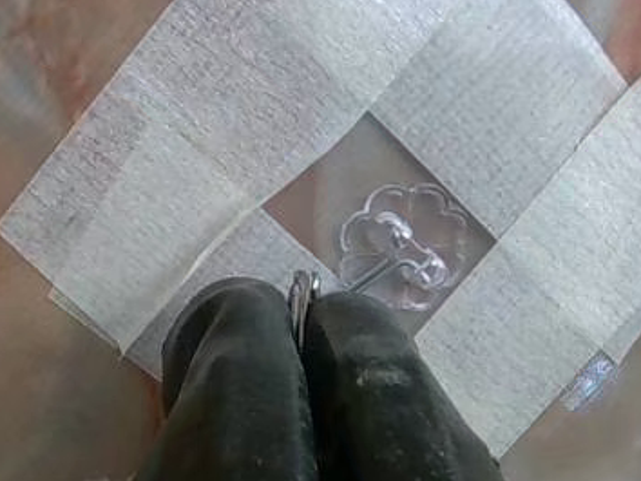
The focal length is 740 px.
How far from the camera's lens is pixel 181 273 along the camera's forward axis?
0.116 metres

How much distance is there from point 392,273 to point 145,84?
2.05 inches

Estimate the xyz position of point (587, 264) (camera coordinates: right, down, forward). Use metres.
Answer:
(0.048, 0.005, 0.140)

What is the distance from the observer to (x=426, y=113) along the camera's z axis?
12.3 centimetres

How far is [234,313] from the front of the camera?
3.91 inches

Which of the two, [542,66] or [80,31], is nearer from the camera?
[80,31]

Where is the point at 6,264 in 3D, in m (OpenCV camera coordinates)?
(-0.048, 0.004, 0.107)

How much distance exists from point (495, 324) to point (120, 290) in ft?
0.222

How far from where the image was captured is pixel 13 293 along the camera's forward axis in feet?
0.354

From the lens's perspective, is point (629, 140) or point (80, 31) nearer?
point (80, 31)

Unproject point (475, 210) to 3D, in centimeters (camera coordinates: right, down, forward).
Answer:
(2.6, -0.5, 13.0)

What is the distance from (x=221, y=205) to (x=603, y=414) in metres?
0.090

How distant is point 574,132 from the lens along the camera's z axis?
13.2cm

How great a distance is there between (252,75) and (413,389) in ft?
0.196

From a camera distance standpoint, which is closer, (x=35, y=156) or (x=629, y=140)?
(x=35, y=156)

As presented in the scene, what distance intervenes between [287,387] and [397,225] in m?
0.061

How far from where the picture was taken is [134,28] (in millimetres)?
105

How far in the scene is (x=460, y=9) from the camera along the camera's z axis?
0.394 feet

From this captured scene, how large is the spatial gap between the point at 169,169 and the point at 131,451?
0.159 feet

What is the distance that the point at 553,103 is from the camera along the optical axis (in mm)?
130

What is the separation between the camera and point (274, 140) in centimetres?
11.6
